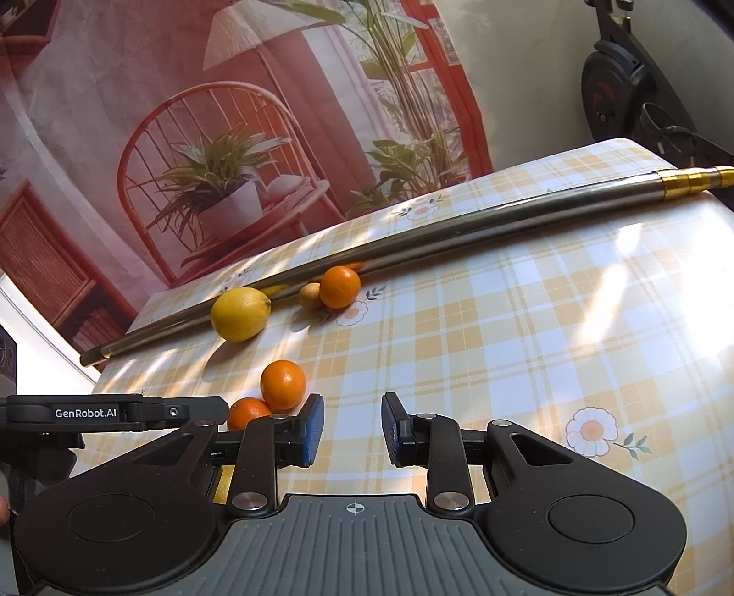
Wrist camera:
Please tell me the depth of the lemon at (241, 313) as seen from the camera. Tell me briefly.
Depth: 313 mm.

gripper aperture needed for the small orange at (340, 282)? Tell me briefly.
About 34 mm, judging by the image.

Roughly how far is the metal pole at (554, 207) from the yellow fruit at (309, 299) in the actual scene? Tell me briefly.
About 235 mm, straight-line.

